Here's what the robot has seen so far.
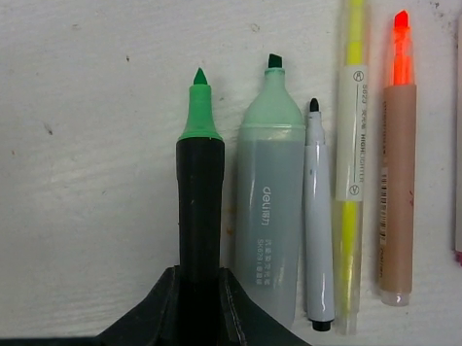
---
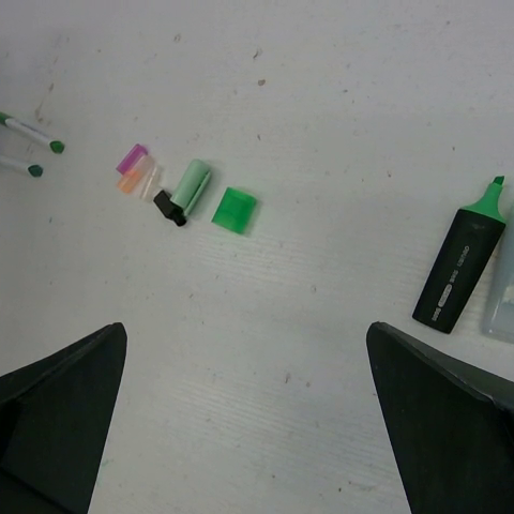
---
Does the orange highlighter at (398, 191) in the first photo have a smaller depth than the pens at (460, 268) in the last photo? yes
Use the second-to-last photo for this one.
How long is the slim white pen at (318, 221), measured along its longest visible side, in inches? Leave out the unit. 3.4
